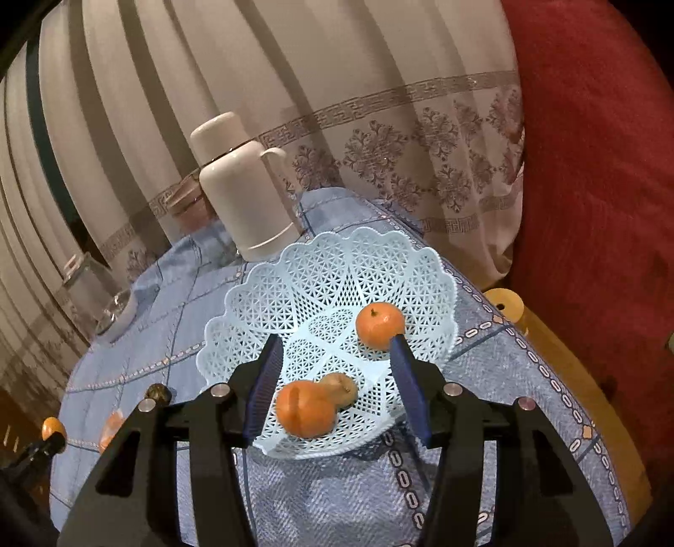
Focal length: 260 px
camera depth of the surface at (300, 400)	5 inches
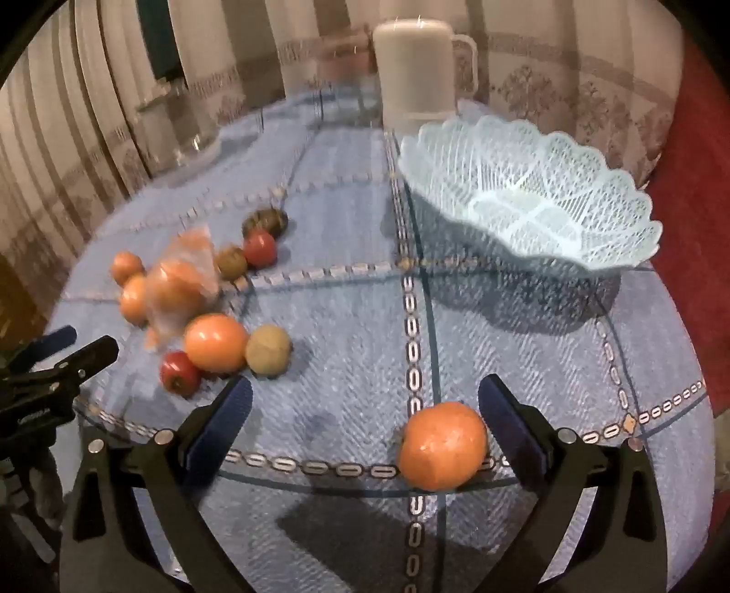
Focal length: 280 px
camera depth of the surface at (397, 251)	8 inches
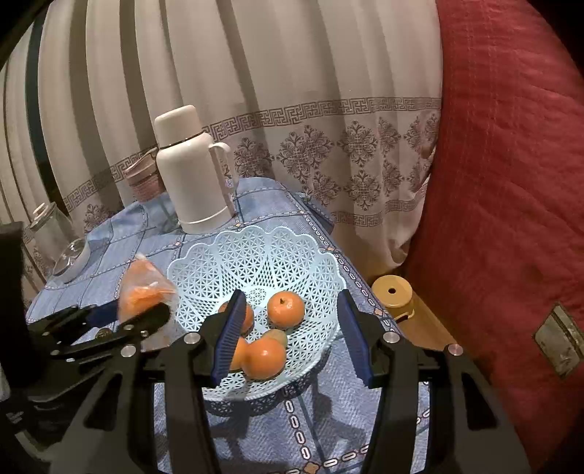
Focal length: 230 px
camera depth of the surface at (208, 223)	16 inches
